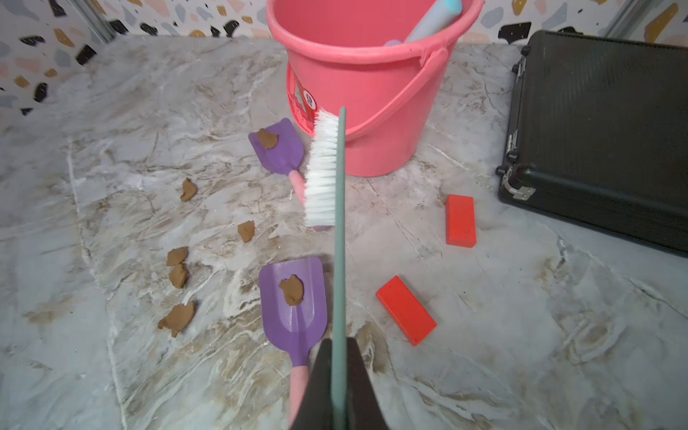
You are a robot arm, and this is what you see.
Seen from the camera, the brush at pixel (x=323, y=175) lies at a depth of 123 millimeters.
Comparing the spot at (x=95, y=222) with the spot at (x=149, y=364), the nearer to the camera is the spot at (x=149, y=364).
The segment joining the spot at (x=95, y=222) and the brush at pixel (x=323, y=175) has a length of 415 millimeters.
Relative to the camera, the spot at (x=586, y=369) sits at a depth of 224 millimeters.
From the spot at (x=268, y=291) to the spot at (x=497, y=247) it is 269 millimeters.
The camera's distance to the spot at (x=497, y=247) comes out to 285 millimeters.
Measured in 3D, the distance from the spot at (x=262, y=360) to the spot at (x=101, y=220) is 316 millimeters.
